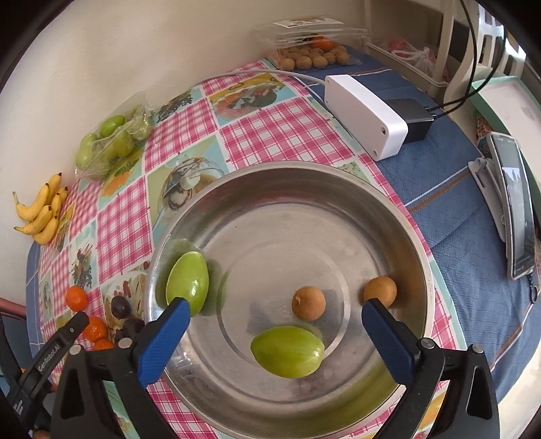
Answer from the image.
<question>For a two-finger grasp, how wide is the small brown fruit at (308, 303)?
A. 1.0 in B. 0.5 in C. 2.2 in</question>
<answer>A</answer>
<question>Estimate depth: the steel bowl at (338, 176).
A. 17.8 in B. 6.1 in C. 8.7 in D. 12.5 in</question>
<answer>B</answer>
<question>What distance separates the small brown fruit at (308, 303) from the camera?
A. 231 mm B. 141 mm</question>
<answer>B</answer>
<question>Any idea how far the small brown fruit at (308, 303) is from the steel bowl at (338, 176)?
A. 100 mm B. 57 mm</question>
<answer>A</answer>
